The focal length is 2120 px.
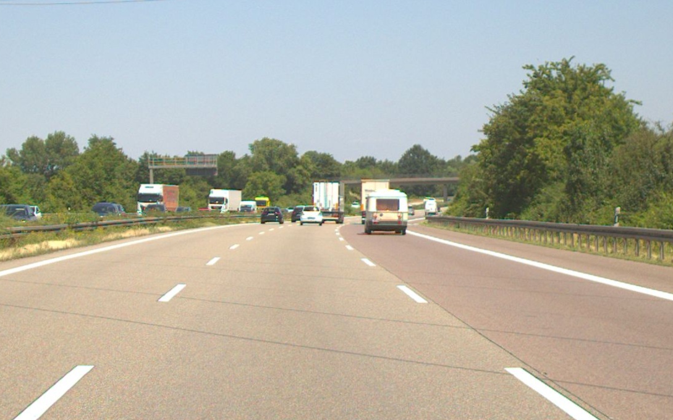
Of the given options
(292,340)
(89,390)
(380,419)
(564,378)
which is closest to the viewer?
(380,419)

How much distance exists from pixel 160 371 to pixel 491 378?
2.86 meters

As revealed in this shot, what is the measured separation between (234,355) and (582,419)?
20.4 feet

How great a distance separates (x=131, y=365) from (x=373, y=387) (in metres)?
2.93

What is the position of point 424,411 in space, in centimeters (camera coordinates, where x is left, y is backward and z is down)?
(-63, -1513, 143)

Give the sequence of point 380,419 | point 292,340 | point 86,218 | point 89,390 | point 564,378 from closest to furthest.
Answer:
point 380,419 → point 89,390 → point 564,378 → point 292,340 → point 86,218

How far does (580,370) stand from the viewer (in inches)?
732

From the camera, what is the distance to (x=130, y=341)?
2196 centimetres

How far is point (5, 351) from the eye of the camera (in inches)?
814

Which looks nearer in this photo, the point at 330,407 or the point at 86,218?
the point at 330,407

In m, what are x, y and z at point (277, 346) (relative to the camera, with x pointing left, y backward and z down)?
(0.60, -21.36, 1.37)

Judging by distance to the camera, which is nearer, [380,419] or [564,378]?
[380,419]

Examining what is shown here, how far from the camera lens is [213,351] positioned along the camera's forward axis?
20726 mm

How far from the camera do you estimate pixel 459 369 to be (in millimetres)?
18893

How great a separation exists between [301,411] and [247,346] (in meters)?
6.23

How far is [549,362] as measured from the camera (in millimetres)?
19584

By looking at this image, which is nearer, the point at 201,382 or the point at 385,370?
the point at 201,382

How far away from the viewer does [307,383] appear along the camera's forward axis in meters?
17.3

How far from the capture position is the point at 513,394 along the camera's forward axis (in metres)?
16.4

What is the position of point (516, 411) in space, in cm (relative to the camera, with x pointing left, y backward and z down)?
(-129, -1516, 143)

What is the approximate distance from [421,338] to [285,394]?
6.83 m

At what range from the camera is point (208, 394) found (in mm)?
16200

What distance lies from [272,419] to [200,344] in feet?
24.4
